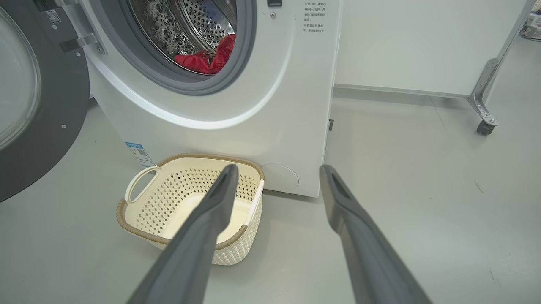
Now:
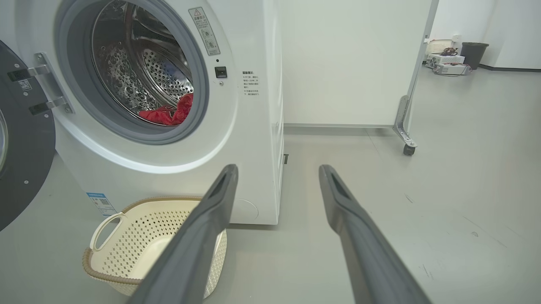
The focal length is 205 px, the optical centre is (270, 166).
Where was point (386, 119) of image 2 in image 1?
[461, 88]
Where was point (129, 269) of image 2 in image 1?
[164, 222]
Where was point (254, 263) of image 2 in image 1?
[288, 235]
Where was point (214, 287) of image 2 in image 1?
[246, 254]
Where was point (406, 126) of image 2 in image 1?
[485, 98]
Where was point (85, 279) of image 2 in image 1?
[122, 227]
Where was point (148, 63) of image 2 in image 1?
[187, 3]
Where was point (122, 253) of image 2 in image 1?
[157, 207]
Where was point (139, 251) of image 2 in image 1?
[174, 205]
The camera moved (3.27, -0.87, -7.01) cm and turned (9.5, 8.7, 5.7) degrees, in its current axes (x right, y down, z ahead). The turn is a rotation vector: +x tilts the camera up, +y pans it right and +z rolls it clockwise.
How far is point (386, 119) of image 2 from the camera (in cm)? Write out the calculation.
Same point in image 1: (461, 88)
Lens distortion: too large to triangulate
Depth by eye ≈ 100.9 cm
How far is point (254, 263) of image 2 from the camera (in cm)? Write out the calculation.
Same point in image 1: (288, 235)
Lens distortion: small
Without the rotation = (288, 235) rotated by (-9.5, -8.7, -5.7) degrees = (266, 274)
Shift in x = 266 − 254 = 12 px
Pixels from centre = 266 − 270 = -4 px
Depth = (focal length × move right − pixels from centre × move ahead) ÷ shift = (205 × 3.27 − (-4) × (-7.01)) ÷ 12 = (670.35 − 28.04) ÷ 12 = 642.31 ÷ 12 = 53.5 cm
